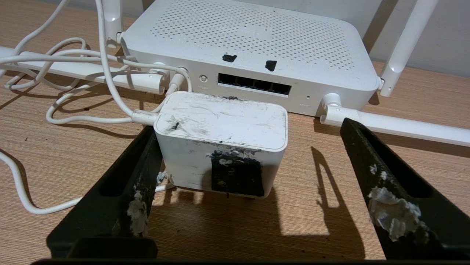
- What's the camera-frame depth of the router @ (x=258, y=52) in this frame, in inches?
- 7.1 in
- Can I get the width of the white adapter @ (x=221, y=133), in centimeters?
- 5.0 cm
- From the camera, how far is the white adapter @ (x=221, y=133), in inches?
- 3.6 in
